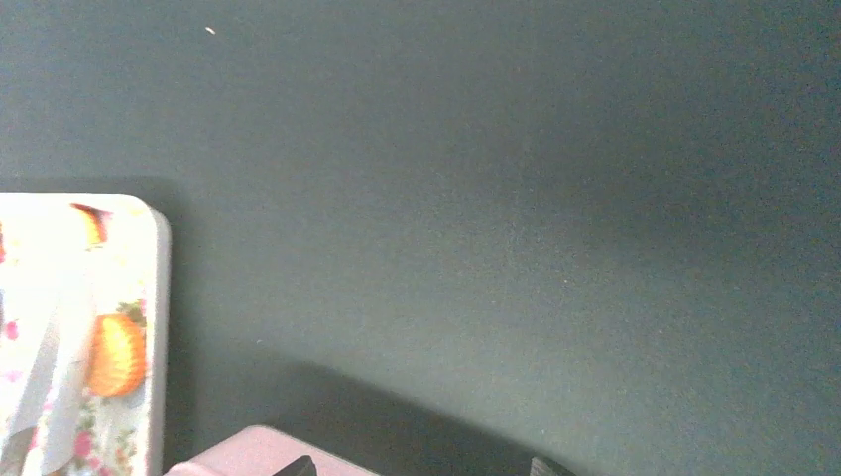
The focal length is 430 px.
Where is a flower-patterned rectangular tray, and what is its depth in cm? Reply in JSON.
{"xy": [82, 242], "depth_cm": 25.2}
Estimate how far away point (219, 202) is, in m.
0.24
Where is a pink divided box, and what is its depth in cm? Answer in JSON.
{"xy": [261, 451], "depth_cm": 19.6}
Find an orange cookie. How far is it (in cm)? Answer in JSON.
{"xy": [118, 352], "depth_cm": 24.4}
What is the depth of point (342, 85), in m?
0.21
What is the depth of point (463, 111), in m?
0.19
